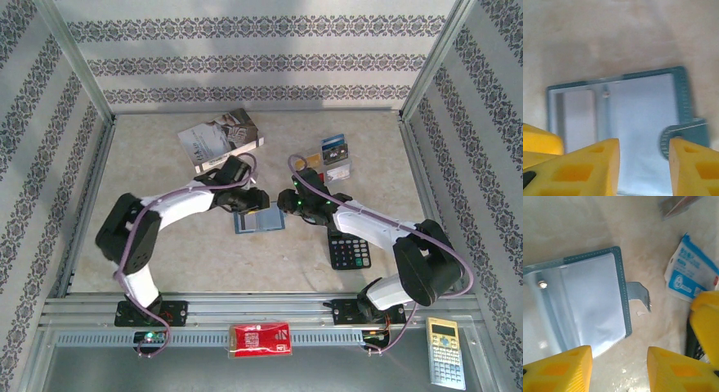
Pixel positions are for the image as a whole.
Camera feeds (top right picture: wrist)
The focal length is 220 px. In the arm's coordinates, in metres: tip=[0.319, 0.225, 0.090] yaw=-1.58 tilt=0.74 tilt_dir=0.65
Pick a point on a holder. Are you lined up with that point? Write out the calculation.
Holder: pixel (628, 121)
Going straight down, the gripper lands at: (693, 126)
Gap right in the image ≈ -0.055 m
Gap up in the image ≈ 0.000 m
Image right, in the arm's axes = (cos(yaw), sin(yaw)) = (cos(-1.58), sin(-1.58)) = (-0.009, -1.000)
Image up, in the arm's axes = (-sin(yaw), cos(yaw)) = (1.000, -0.009)
Move = gap right × image right + gap up × image up = -0.055 × (-0.009, -1.000) + 0.000 × (1.000, -0.009) = (0.000, 0.055) m
Target = tip + move = (0.319, 0.225) + (0.000, 0.055) = (0.319, 0.280) m
Length of the move = √(0.000² + 0.055²) = 0.055 m
Lined up (within 0.02 m)? 0.055 ≥ 0.02, so no
